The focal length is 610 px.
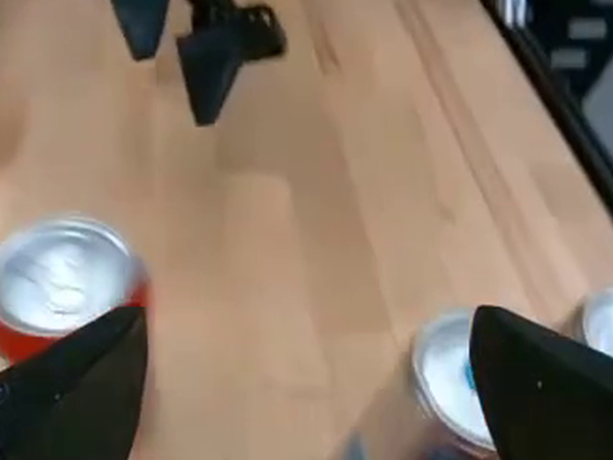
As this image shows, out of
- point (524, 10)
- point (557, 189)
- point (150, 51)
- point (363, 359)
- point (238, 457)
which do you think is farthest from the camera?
point (524, 10)

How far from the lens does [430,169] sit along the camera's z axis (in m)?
0.462

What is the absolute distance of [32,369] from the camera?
2.97 inches

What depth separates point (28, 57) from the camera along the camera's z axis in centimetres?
46.4

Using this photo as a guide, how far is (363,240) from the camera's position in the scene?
0.408 m

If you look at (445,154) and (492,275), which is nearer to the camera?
(492,275)

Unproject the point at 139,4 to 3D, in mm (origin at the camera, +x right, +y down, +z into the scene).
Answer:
(-77, -104, 271)

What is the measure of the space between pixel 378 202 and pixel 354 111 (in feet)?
0.313

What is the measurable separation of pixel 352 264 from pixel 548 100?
268 mm

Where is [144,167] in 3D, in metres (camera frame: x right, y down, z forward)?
(-0.113, -0.044, 0.414)

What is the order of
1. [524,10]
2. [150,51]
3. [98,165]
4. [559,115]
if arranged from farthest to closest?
[524,10] → [559,115] → [98,165] → [150,51]

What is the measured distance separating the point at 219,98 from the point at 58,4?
0.911 feet

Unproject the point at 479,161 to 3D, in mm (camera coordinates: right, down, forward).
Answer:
(129, -52, 476)

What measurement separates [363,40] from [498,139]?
15.2 cm

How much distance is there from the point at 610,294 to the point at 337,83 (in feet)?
1.040

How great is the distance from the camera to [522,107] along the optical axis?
528 millimetres

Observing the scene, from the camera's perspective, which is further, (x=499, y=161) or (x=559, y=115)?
(x=559, y=115)

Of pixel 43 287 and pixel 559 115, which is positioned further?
pixel 559 115

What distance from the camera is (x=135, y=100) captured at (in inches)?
17.87

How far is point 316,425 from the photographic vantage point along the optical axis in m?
0.326

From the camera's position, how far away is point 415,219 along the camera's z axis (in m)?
0.428

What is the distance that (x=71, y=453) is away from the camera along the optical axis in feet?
0.235

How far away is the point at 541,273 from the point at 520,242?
0.026m
